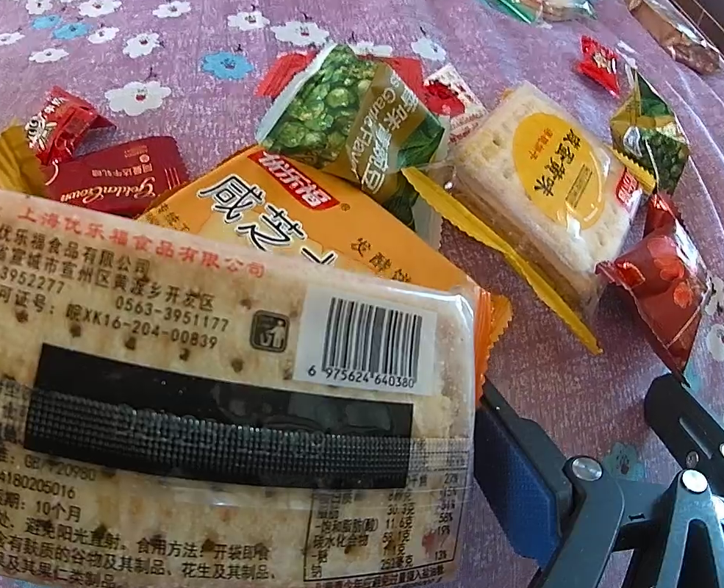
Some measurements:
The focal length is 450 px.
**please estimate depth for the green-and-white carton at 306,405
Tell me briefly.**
No green-and-white carton in view, so I can't say.

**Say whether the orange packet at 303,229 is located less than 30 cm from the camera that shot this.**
yes

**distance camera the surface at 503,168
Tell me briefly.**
The surface at 503,168 sits about 14.1 cm away.

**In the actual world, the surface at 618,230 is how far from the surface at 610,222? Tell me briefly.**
Roughly 0.4 cm in a straight line.

